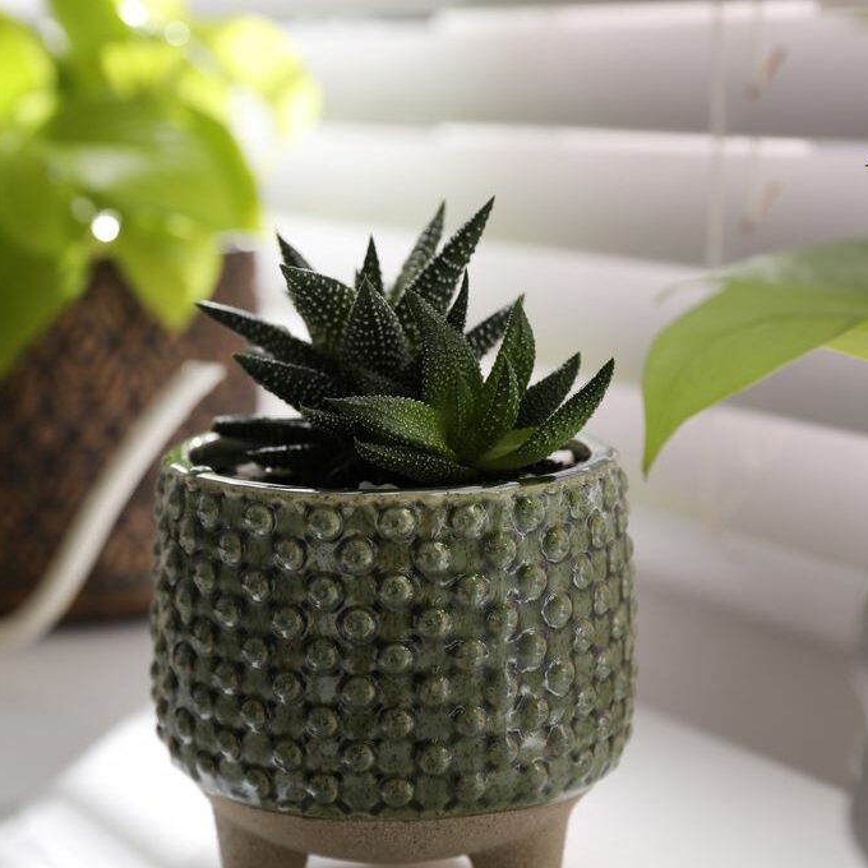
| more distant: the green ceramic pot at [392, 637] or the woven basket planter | The woven basket planter |
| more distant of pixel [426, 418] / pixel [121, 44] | Pixel [121, 44] |
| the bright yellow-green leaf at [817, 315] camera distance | 65.8 centimeters |
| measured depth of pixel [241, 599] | 76.0 centimeters |
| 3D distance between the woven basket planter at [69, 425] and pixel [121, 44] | 16.4 centimeters |
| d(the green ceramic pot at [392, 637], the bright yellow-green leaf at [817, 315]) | 16.0 centimeters |
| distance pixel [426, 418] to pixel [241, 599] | 7.5 centimeters |
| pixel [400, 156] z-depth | 124.6 centimeters |
